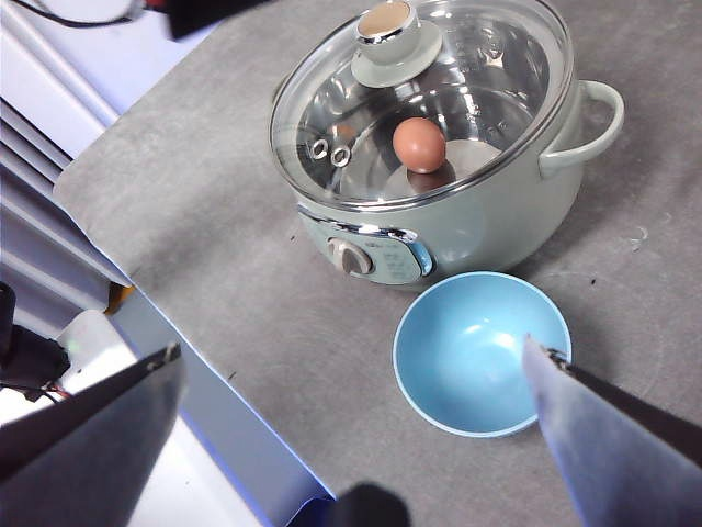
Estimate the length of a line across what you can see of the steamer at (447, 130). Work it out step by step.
Physical size ~ 23.8 cm
Endpoints: (310, 235), (571, 37)
Apparent size = sqrt((571 - 310)**2 + (235 - 37)**2) = 328 px
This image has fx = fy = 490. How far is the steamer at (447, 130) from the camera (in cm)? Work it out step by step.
Distance from the camera = focal length * physical size / apparent size = 490 * 23.8 / 328 = 35.6 cm
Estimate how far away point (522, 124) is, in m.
0.44
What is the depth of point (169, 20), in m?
0.33
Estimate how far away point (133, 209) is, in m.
0.66
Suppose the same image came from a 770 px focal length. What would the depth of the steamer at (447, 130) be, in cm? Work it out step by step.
Distance from the camera = focal length * physical size / apparent size = 770 * 23.8 / 328 = 55.9 cm
